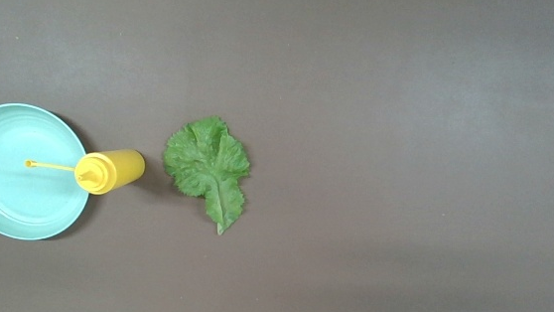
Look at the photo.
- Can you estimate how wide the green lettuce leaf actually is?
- 0.145 meters.
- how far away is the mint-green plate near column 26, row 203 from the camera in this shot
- 0.583 meters.
